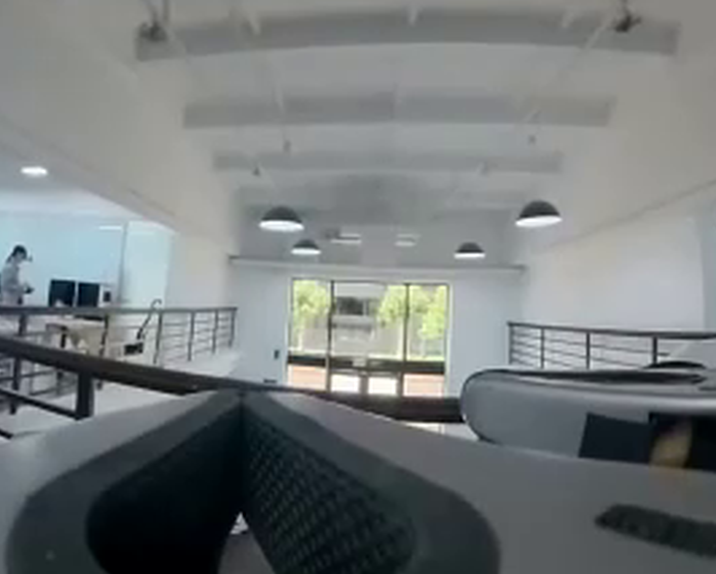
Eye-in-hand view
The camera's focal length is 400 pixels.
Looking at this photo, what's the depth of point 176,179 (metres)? 4.842 m
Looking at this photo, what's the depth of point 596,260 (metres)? 6.303 m
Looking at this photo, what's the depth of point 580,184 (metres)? 6.469 m
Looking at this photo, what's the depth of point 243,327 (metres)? 7.149 m
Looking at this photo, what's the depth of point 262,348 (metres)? 7.185 m
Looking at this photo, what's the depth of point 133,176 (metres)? 3.747 m
